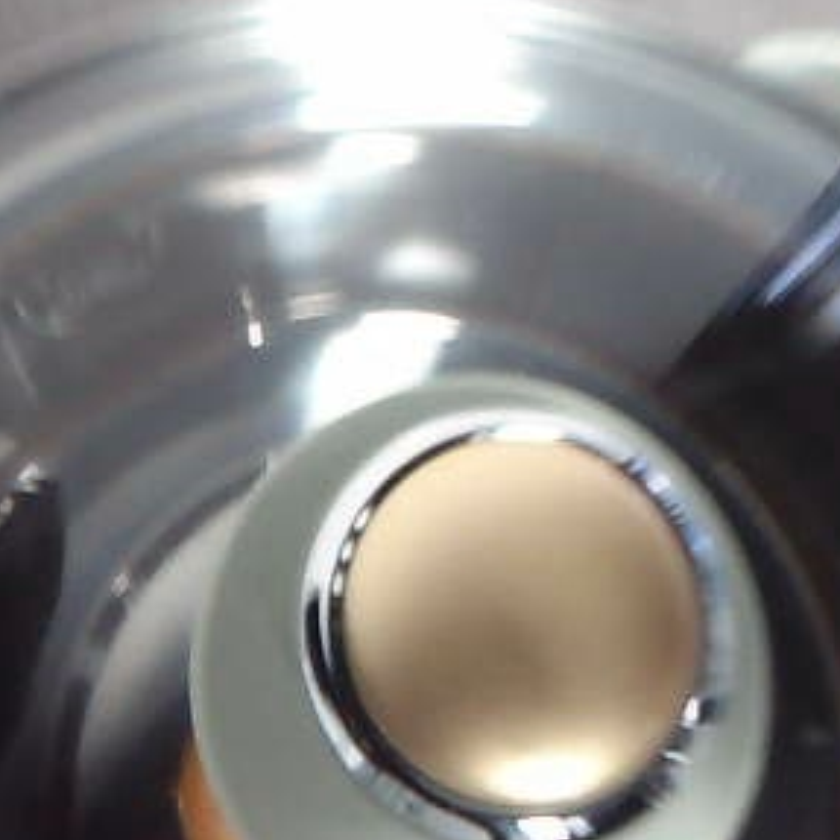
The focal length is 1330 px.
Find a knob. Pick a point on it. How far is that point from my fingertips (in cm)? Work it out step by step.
Where the fingertips would meet: pixel (481, 515), depth ≈ 13.3 cm
Knob: pixel (519, 642), depth ≈ 14.5 cm
Ahead = object depth - fingertip depth = 14.5 - 13.3 = 1.2 cm
Right of the fingertips ≈ 0.4 cm
Down from the fingertips ≈ 1.6 cm
Distance = √(ahead² + right² + down²) = √(1.2² + 0.4² + 1.6²) = 2.0 cm
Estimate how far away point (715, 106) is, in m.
0.25
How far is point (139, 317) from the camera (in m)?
0.24
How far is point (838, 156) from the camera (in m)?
0.25
